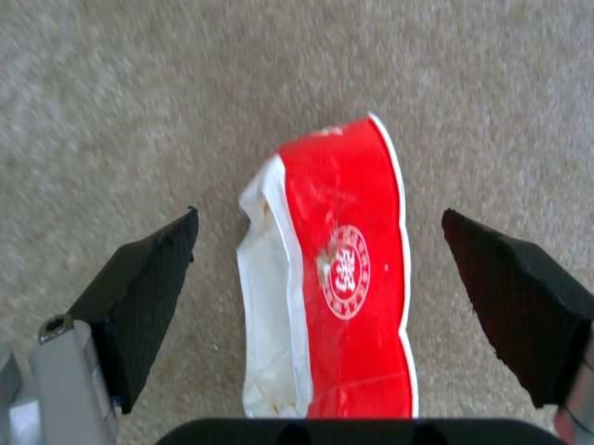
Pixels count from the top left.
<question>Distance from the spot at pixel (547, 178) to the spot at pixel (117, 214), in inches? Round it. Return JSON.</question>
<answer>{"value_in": 13}</answer>
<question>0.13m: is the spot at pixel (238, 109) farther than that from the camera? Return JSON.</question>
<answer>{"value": true}</answer>
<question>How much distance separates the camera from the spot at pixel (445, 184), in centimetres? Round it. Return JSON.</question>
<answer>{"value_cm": 23}</answer>
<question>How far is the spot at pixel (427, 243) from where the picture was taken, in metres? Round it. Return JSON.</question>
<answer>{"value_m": 0.23}</answer>
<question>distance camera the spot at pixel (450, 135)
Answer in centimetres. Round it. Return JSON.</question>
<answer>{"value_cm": 24}</answer>
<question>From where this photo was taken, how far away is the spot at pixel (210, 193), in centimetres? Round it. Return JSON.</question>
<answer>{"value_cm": 20}</answer>
